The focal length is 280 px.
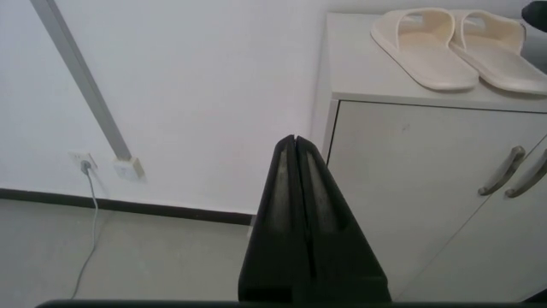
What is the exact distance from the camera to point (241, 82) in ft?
1.811

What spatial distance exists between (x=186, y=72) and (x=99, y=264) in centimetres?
64.4

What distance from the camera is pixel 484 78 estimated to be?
0.266 meters

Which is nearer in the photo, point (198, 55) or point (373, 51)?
point (373, 51)

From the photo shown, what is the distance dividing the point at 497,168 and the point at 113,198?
3.149ft

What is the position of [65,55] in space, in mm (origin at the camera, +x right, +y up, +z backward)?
(-393, 193, -533)

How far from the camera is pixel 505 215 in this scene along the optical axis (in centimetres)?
37.8

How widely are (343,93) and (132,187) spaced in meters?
0.765

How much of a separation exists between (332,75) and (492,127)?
0.555 feet

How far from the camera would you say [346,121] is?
0.285 meters

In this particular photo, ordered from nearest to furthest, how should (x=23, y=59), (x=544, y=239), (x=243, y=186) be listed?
1. (x=544, y=239)
2. (x=23, y=59)
3. (x=243, y=186)

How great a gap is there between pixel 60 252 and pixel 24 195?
0.881 feet

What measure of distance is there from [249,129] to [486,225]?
45.7 cm

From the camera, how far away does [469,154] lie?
11.98 inches

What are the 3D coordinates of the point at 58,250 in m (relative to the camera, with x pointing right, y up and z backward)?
(-0.644, -0.284, -0.843)

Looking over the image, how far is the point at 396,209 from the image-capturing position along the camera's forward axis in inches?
15.15

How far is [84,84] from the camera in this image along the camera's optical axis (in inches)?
22.75

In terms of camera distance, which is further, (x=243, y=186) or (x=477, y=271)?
(x=243, y=186)

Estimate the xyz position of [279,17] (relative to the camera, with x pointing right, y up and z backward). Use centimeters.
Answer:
(1.4, 23.0, -46.3)

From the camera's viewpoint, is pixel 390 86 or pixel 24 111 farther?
pixel 24 111

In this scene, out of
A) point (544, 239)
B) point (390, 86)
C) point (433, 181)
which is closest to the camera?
point (390, 86)

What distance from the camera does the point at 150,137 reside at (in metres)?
0.681

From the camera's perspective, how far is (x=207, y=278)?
30.92 inches
